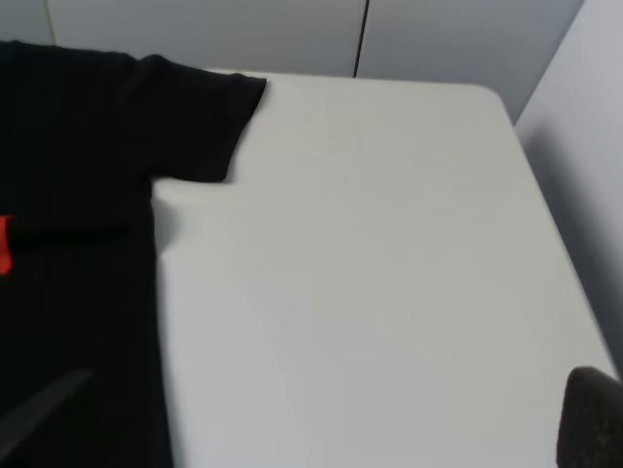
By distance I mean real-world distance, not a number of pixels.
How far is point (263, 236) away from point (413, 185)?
16.3 centimetres

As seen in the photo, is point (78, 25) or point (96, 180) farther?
point (78, 25)

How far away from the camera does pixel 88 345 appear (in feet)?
1.380

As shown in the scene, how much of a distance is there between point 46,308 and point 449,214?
0.349 metres

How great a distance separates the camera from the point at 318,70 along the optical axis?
791 mm

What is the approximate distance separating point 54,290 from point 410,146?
0.363m

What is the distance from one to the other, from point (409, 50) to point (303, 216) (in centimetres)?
35.9

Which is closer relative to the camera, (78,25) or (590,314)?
(590,314)

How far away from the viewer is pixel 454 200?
0.566 meters

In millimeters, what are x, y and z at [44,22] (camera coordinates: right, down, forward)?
(-333, -262, 740)

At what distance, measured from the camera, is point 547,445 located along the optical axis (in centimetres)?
41.2

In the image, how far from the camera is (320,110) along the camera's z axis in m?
0.643

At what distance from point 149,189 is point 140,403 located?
0.207 metres

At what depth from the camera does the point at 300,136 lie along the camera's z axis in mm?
605

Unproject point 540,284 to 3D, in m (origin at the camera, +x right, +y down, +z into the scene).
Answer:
(0.193, 0.042, 0.509)

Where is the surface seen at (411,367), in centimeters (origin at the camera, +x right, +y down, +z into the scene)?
(7.1, 9.6, 43.5)

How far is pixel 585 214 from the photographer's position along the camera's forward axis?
67.9 cm

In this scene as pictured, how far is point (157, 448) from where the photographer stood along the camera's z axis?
378mm

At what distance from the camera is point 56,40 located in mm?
756

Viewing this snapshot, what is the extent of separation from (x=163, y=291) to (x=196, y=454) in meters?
0.131
